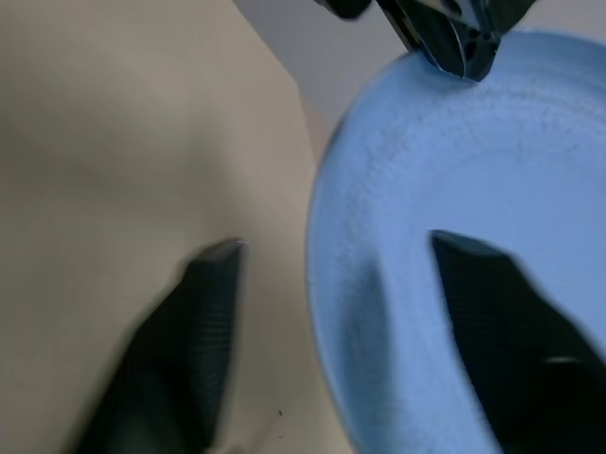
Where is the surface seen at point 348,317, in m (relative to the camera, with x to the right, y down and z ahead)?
(0.014, 0.025, 0.104)

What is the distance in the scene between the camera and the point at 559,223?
14.8cm

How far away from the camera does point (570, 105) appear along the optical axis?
155 mm

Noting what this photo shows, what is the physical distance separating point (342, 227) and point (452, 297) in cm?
3.8

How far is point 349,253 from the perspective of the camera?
0.112m

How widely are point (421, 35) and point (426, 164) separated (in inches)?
1.94

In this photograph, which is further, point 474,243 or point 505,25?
point 505,25

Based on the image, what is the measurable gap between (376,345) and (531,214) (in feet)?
0.293

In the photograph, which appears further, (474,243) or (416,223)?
(416,223)

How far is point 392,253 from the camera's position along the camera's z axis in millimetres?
120

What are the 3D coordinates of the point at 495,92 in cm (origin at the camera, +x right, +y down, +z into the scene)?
(7.9, -5.4, 14.9)

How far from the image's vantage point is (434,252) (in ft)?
0.309

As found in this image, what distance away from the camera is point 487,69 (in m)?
0.145

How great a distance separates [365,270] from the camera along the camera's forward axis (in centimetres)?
11.3

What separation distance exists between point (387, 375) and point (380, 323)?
15mm

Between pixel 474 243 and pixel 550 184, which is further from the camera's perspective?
pixel 550 184

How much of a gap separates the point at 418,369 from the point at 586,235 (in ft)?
0.320

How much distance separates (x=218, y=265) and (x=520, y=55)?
0.148 meters

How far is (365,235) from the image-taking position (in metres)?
0.117

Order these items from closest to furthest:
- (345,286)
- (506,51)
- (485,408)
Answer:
1. (485,408)
2. (345,286)
3. (506,51)

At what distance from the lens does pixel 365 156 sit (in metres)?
0.125

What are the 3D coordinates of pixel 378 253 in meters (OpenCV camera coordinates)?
(0.025, 0.008, 0.118)

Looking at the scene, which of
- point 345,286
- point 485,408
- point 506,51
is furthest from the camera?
point 506,51
